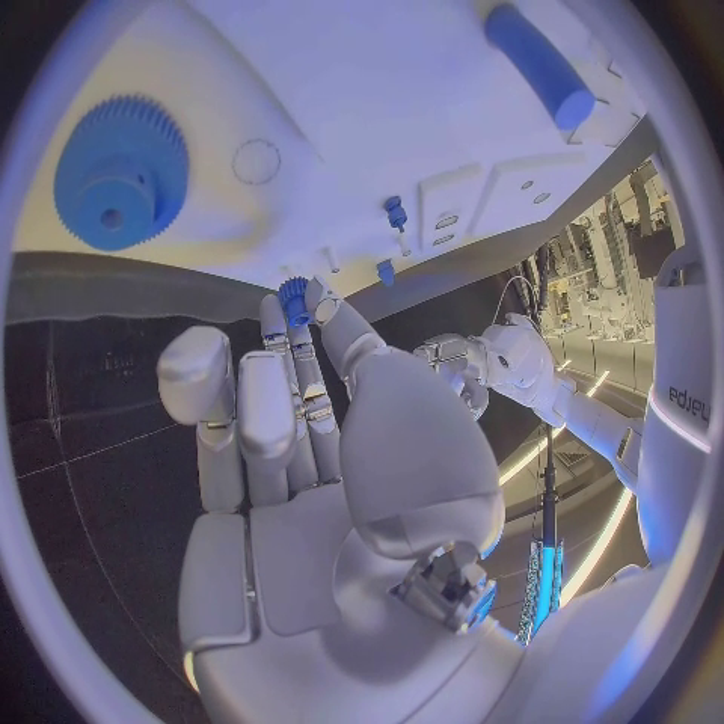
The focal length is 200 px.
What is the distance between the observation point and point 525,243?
1.009 ft

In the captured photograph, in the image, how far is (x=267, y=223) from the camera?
116 mm

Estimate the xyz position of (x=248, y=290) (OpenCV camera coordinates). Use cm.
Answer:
(-11.4, -6.2, 19.5)

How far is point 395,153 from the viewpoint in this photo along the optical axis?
9.3cm

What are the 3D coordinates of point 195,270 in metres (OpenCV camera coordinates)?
(-0.129, -0.059, 0.128)

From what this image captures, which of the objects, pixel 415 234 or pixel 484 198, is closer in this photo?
pixel 484 198

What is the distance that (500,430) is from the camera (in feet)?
3.651

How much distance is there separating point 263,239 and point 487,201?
197 millimetres

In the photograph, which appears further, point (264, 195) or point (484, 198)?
point (484, 198)

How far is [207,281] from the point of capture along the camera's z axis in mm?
147

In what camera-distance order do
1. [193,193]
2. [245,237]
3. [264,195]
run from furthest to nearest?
[245,237] > [264,195] > [193,193]

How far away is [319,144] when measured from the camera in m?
0.076

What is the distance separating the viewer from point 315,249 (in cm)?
17.0

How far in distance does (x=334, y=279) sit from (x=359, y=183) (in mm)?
138

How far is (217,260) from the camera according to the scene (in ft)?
0.406

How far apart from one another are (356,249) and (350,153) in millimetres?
109

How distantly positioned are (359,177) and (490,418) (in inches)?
53.70

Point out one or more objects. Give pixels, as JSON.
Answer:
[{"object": "small blue gear", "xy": [294, 291]}, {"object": "large blue gear", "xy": [119, 172]}]
